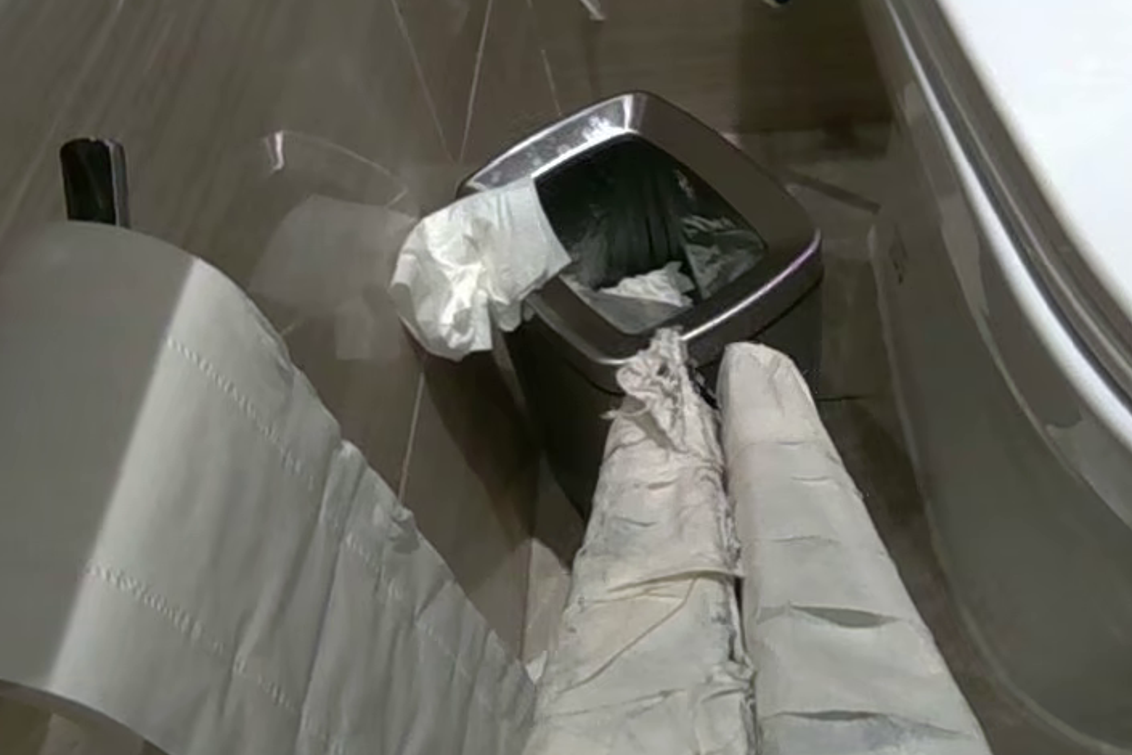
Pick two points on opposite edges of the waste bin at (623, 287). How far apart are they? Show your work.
Physical size ~ 20.6 cm
Edges: (509, 352), (788, 194)
Size in pixels = sqrt((788 - 509)**2 + (352 - 194)**2) = 321 px
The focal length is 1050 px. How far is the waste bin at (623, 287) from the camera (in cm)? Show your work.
Distance from the camera = focal length * physical size / size in pixels = 1050 * 20.6 / 321 = 67.4 cm
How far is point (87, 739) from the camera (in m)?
0.203
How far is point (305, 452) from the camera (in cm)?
26.8
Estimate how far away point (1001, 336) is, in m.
0.471
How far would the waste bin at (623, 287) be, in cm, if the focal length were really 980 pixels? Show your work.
Distance from the camera = focal length * physical size / size in pixels = 980 * 20.6 / 321 = 62.9 cm
